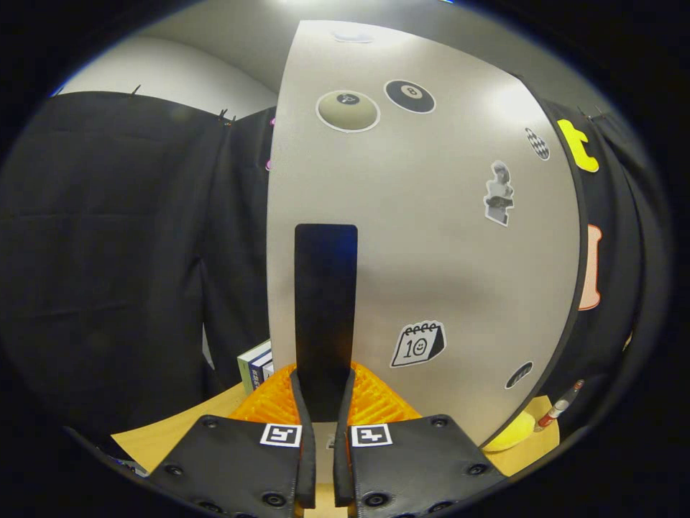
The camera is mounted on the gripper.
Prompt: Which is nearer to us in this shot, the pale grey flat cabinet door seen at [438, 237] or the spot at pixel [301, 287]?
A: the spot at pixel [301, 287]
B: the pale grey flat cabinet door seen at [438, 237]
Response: A: the spot at pixel [301, 287]

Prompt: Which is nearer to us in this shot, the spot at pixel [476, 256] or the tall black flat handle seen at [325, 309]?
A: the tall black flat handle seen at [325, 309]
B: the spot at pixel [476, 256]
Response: A: the tall black flat handle seen at [325, 309]

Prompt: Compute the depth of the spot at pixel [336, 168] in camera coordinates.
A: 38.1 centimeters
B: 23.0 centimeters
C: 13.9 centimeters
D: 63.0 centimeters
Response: C: 13.9 centimeters

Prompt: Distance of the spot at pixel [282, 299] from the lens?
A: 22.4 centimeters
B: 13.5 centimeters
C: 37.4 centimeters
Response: B: 13.5 centimeters

